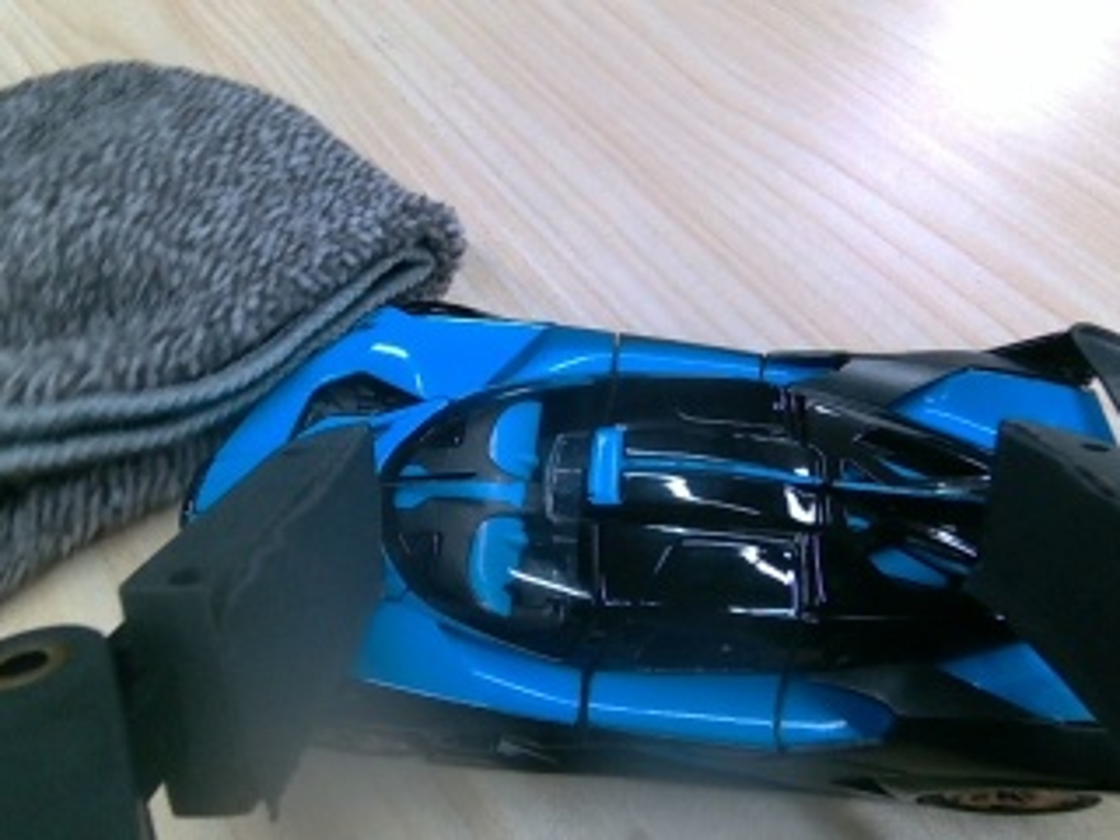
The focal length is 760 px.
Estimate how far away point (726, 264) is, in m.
0.169
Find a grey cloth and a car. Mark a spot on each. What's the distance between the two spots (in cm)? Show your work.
Grey cloth: pixel (141, 236), depth ≈ 12.3 cm
Car: pixel (680, 516), depth ≈ 9.8 cm
Offset across the image ≈ 9.5 cm
Depth offset = 12.3 - 9.8 = 2.5 cm
Total distance = √(offset across the image² + depth offset²) = √(9.5² + 2.5²) = 9.8 cm
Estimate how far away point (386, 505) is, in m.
0.108
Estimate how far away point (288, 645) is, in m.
0.070
